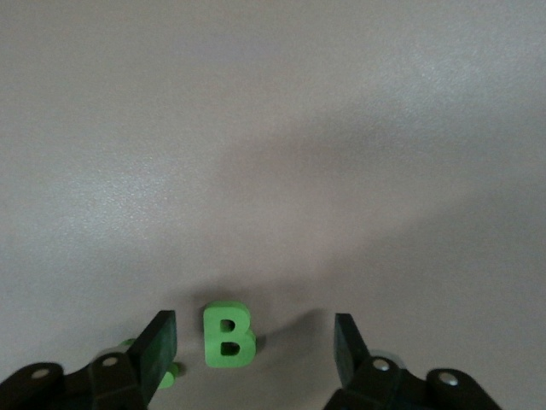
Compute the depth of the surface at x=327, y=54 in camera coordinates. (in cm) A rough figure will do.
15
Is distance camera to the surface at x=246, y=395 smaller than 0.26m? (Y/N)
Y
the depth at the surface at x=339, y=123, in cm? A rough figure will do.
16
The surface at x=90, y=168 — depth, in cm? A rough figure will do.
16
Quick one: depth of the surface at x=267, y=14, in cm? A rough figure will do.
15
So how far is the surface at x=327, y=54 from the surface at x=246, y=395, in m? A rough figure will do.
0.17
